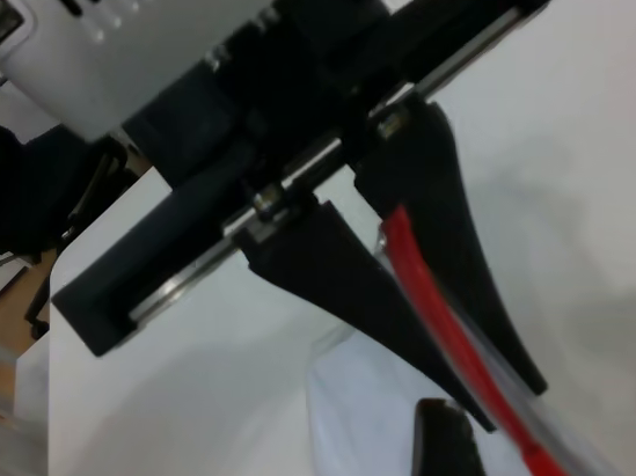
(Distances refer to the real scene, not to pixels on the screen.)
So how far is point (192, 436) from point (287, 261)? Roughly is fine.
28 cm
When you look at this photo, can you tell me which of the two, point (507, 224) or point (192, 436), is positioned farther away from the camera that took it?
Point (192, 436)
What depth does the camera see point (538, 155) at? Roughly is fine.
37 cm
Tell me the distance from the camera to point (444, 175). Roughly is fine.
17 cm
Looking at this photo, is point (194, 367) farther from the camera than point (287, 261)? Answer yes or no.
Yes
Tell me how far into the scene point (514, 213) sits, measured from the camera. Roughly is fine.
36 cm
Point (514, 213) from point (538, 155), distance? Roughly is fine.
4 cm
